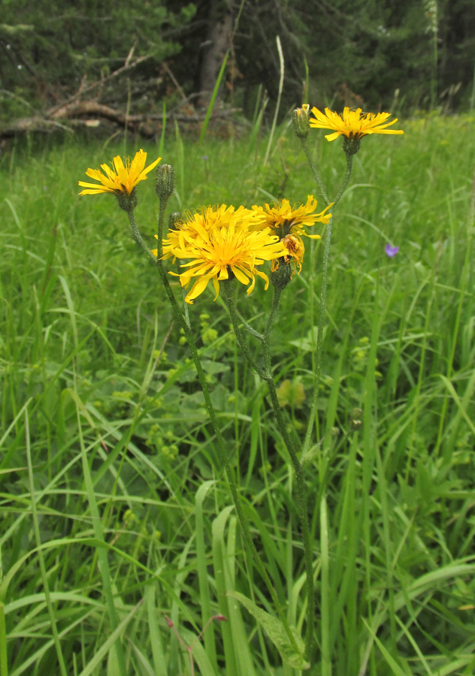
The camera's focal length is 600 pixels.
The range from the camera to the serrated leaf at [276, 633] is 9.9 in.
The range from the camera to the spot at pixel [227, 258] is 8.9 in.
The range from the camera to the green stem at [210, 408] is 9.2 in.
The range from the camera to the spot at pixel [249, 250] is 9.0 in.
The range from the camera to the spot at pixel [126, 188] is 9.5 in.
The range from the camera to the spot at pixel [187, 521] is 13.5 in.
